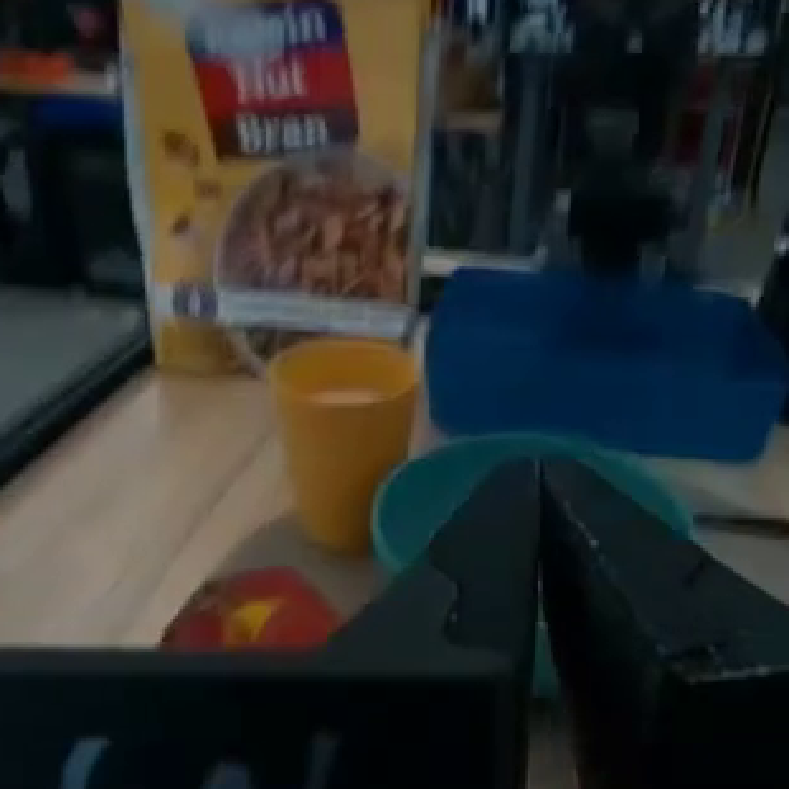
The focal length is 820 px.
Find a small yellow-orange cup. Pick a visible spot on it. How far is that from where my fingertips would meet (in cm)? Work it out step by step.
Where the fingertips would meet: pixel (551, 499), depth ≈ 11.0 cm
Small yellow-orange cup: pixel (343, 381), depth ≈ 47.6 cm
Ahead = object depth - fingertip depth = 47.6 - 11.0 = 36.6 cm
Right of the fingertips ≈ -8.6 cm
Down from the fingertips ≈ -0.4 cm
Straight-line distance = sqrt(ahead^2 + right^2 + down^2) = sqrt(36.6^2 + (-8.6)^2 + (-0.4)^2) = 37.6 cm
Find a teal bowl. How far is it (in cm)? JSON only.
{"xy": [427, 488], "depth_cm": 42.5}
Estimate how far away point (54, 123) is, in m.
3.158
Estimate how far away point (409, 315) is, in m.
0.633
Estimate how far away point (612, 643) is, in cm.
7.4
